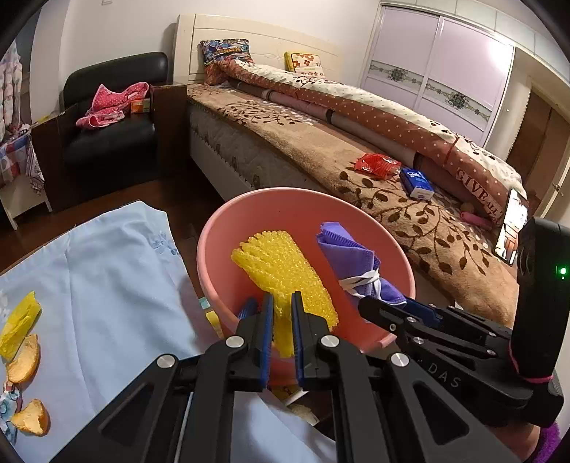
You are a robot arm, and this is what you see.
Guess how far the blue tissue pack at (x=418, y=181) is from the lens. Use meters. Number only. 0.386
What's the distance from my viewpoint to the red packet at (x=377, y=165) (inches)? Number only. 16.5
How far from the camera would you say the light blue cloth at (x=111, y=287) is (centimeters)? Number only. 16.9
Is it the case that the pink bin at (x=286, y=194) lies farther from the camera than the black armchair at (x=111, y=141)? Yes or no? No
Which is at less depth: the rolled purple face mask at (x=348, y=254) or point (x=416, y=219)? rolled purple face mask at (x=348, y=254)
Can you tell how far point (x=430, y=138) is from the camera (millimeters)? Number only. 418
